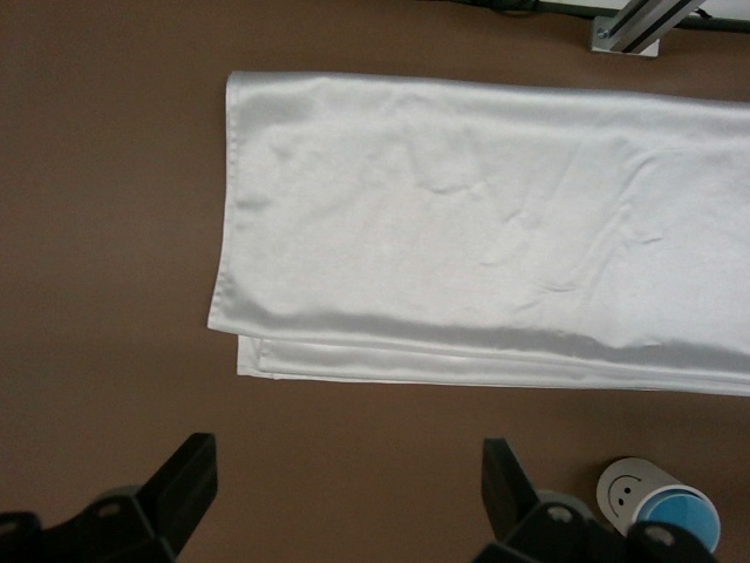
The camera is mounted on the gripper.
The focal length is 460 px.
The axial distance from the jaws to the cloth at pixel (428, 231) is 38.9 cm.
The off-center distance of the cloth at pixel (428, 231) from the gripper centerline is 6.9 cm to the right.
